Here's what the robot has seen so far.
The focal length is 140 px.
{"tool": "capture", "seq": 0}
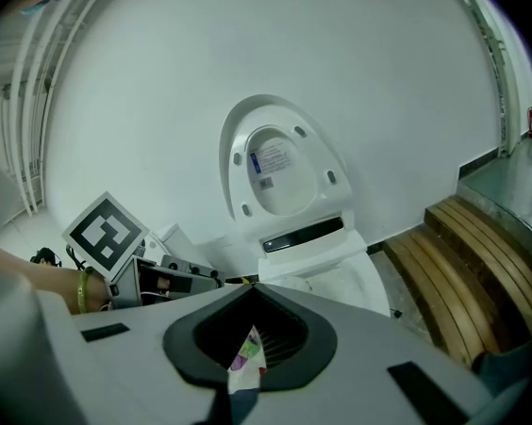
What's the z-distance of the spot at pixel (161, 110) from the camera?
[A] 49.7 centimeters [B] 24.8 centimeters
A
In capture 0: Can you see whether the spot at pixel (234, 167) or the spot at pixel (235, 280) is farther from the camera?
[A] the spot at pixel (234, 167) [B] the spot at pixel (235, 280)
B
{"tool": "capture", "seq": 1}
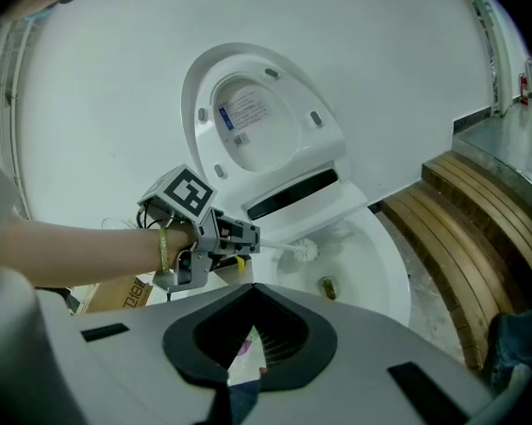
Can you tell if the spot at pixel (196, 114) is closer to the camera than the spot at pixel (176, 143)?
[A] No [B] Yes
B
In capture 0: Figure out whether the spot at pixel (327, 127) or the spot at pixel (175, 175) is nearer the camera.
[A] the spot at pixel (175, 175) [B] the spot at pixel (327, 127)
B
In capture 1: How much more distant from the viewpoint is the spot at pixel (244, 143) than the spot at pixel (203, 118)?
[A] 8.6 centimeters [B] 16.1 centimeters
A
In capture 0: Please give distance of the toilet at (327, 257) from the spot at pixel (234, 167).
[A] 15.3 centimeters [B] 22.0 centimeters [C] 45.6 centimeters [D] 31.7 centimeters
C
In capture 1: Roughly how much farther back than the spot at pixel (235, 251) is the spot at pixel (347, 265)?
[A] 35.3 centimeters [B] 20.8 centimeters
B
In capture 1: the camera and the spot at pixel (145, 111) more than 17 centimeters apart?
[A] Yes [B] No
A
